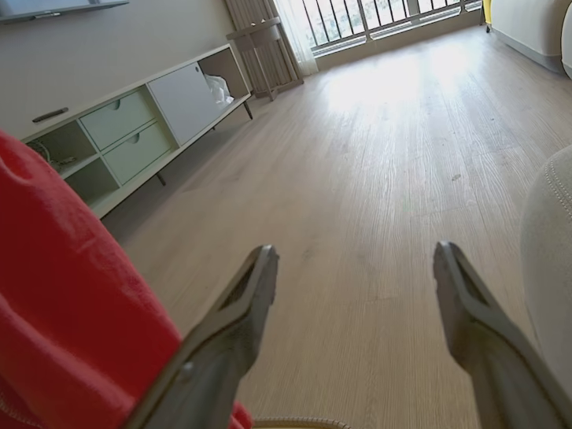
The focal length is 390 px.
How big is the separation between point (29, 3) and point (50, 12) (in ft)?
0.277

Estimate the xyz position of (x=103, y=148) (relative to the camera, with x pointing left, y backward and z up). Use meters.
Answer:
(0.667, -1.546, 0.248)

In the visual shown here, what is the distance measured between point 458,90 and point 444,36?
1523 mm

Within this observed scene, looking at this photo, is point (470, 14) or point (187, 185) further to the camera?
point (470, 14)

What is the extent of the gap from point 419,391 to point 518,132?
0.947 meters

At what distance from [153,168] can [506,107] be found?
57.43 inches

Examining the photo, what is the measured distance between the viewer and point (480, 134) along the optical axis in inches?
48.80

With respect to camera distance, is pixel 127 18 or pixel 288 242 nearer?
pixel 288 242

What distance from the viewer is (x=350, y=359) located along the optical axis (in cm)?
69.8

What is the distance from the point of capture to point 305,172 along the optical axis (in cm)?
151.2

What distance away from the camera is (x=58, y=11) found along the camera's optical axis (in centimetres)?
179.2

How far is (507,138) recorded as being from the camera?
113.8 centimetres

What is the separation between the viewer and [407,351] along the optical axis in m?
0.662

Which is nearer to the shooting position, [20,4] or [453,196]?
[453,196]

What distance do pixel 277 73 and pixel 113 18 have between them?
1.322 metres

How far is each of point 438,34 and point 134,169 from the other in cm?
269.0

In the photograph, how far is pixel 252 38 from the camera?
2.983m

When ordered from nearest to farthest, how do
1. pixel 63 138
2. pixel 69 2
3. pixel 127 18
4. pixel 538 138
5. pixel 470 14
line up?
pixel 538 138 < pixel 63 138 < pixel 69 2 < pixel 127 18 < pixel 470 14

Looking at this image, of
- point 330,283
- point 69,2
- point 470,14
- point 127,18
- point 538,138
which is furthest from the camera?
point 470,14

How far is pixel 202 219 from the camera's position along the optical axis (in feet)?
4.904

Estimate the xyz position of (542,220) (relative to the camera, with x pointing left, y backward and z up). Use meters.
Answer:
(-0.290, -0.402, -0.008)

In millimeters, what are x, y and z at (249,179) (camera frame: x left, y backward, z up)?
(151, -1675, 151)

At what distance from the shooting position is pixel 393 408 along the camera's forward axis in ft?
1.935
